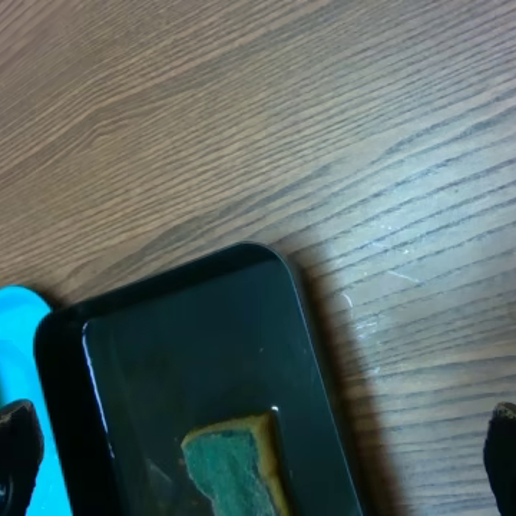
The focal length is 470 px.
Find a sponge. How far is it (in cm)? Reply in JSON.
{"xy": [234, 466], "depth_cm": 25.6}
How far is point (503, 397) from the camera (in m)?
0.23
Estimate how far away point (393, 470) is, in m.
0.25
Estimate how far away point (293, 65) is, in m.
0.28
